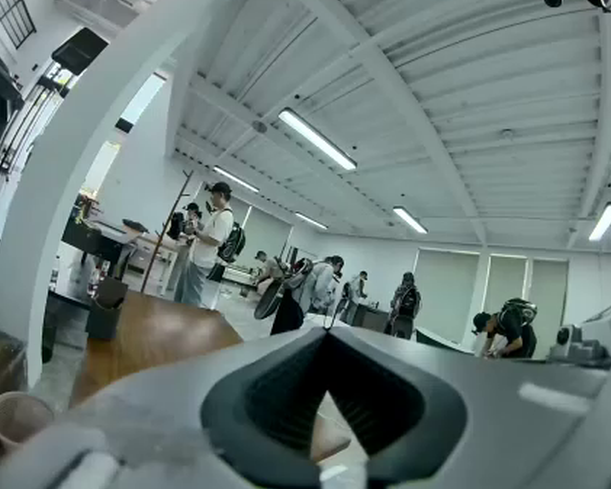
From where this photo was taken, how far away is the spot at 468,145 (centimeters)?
186.1
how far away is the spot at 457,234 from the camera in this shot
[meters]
3.844
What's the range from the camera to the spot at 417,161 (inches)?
98.1
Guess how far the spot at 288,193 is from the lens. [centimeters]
482.4
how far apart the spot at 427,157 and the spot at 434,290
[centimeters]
286.9
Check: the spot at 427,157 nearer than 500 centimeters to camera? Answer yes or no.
yes
